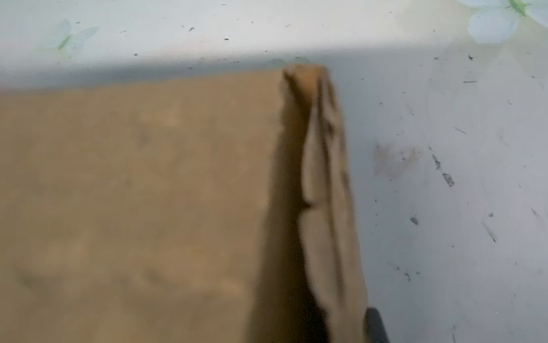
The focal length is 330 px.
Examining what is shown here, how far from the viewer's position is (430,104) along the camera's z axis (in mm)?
207

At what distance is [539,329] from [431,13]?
0.694 feet

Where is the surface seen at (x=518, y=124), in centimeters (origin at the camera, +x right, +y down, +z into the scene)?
(15.8, -2.8, 18.4)

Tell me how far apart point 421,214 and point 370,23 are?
0.148 meters

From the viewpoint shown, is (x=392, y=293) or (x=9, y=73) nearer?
(x=392, y=293)

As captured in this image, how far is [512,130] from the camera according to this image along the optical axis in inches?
7.27

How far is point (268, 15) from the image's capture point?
27.7cm

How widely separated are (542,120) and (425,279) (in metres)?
0.125

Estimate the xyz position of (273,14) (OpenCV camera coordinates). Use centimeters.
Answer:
(0.1, -12.3, 27.6)

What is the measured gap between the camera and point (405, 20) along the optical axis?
239 mm

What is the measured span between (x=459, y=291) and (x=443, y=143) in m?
0.083

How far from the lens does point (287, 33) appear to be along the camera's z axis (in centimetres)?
26.4

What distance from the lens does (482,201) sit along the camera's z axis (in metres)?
0.176

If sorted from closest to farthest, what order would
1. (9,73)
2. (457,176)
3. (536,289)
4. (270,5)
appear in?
(536,289) < (457,176) < (270,5) < (9,73)

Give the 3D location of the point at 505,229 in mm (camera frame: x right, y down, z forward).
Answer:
(130, 32, 167)

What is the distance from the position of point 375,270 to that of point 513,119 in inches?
5.05

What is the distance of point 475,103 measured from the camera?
0.649 ft

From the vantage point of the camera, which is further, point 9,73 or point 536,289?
point 9,73

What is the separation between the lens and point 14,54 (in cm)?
33.0

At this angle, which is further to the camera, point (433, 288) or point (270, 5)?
point (270, 5)

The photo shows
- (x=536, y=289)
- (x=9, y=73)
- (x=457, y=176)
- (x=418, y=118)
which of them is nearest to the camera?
(x=536, y=289)

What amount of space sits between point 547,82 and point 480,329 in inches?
6.27

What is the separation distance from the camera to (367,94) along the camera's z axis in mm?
223
